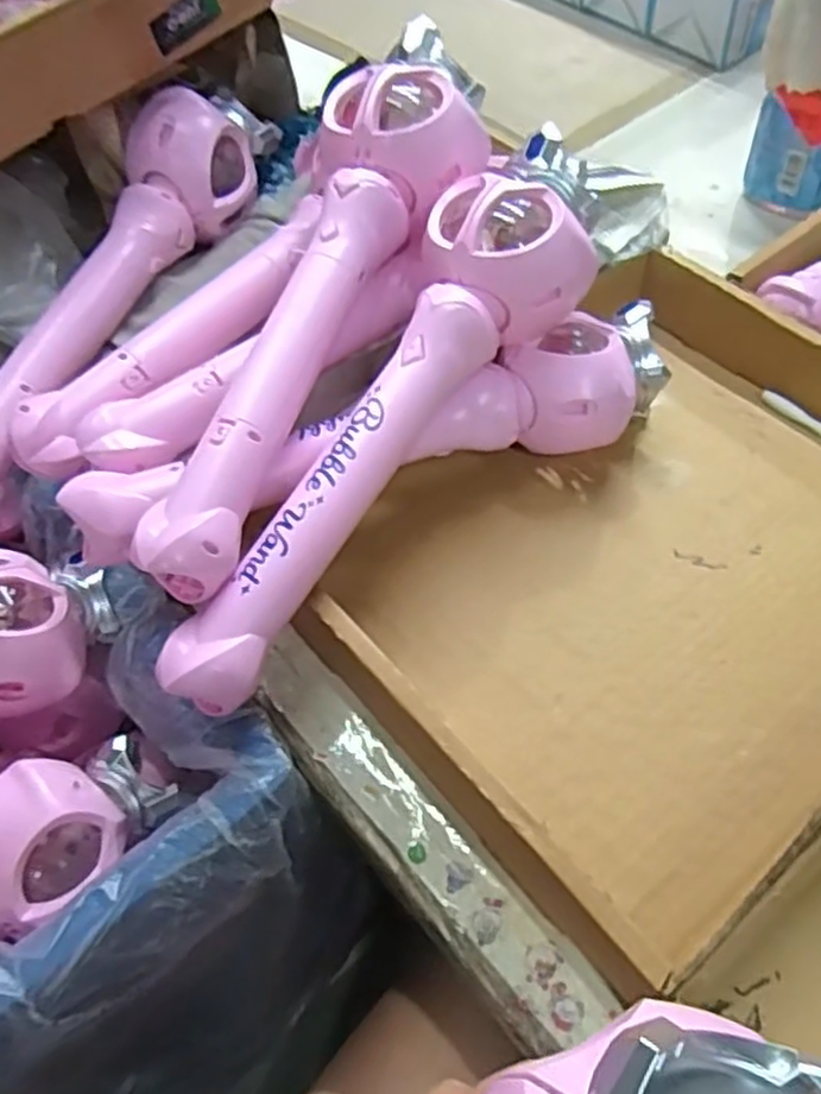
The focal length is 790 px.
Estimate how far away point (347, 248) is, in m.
0.41
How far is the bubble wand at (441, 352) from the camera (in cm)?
42.8
